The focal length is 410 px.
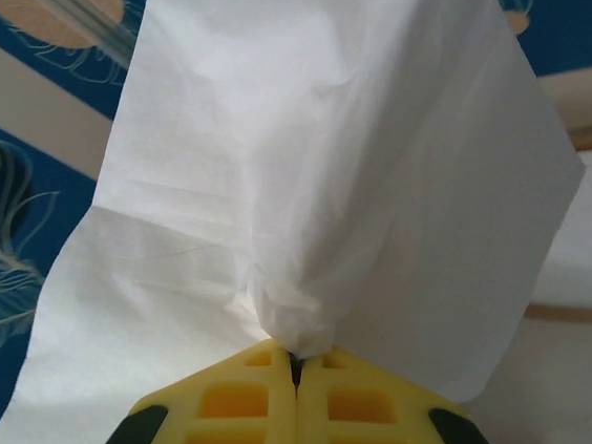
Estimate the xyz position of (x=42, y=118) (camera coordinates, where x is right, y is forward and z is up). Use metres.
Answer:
(-0.406, 0.647, 0.166)

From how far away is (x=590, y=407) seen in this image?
1.378 feet

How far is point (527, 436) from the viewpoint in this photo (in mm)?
442

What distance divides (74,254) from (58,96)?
0.673 metres

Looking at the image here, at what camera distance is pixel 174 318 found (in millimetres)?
106

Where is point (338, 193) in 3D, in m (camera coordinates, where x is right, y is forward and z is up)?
(0.009, 0.083, 0.006)

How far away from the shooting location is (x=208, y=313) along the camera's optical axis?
0.344ft

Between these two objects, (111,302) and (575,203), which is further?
(575,203)

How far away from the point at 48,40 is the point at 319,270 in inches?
29.63

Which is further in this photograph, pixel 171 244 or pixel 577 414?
pixel 577 414

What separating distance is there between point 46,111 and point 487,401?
2.466 ft

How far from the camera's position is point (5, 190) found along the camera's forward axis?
0.618 meters

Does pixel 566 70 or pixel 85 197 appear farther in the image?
pixel 85 197

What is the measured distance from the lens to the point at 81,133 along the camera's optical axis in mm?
690

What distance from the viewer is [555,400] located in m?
0.440

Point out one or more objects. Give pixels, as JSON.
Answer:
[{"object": "napkin", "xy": [325, 171]}]

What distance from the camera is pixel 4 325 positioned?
2.068 feet

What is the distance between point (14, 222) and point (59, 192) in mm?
79
